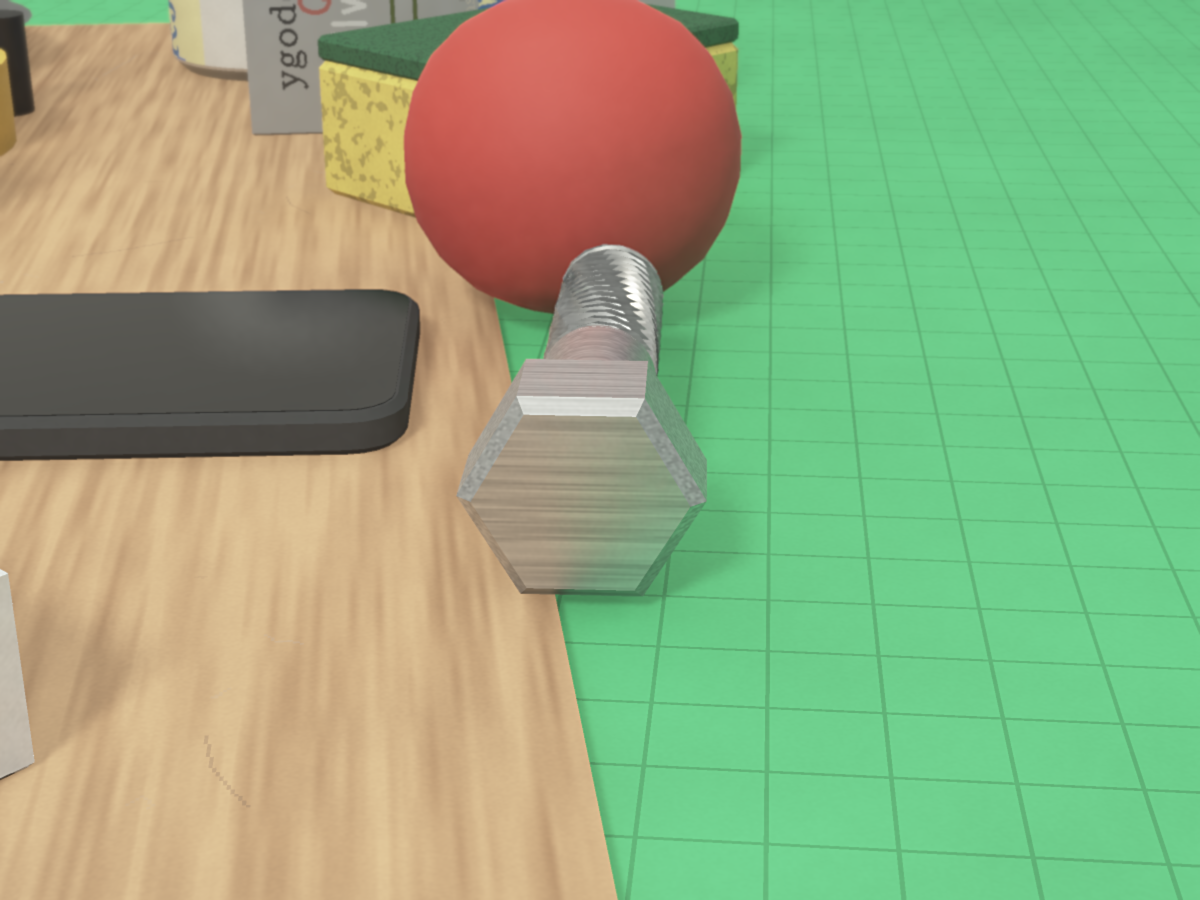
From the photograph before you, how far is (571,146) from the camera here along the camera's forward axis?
0.348 metres

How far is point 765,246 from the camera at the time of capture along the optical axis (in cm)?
44.3

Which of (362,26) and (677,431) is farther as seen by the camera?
(362,26)

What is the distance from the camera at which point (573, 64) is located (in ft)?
1.149

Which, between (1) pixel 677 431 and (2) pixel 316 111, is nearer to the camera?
(1) pixel 677 431

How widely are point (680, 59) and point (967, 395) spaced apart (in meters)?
0.086

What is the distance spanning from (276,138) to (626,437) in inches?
12.04

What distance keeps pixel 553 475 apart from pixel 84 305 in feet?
0.484

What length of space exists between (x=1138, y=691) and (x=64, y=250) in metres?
0.280

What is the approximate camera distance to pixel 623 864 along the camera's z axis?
0.213 meters

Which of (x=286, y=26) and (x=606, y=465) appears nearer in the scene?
(x=606, y=465)

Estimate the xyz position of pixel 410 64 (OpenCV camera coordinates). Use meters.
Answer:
(-0.045, -0.092, 0.437)

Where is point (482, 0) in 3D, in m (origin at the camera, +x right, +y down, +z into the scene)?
(-0.034, -0.129, 0.528)

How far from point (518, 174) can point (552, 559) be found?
0.109m

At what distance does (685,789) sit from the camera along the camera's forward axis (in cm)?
22.8

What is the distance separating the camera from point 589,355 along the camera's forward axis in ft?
0.953

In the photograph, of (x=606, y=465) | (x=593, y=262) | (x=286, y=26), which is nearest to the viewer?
(x=606, y=465)

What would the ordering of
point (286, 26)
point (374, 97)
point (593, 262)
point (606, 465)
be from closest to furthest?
1. point (606, 465)
2. point (593, 262)
3. point (374, 97)
4. point (286, 26)

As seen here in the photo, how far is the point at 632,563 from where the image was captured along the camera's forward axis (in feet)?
0.869

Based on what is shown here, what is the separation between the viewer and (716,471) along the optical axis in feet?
1.044

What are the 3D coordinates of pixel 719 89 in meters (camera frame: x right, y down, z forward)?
(0.024, -0.072, 0.367)

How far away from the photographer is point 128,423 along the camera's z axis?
0.313 metres

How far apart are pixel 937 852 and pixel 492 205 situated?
0.178m
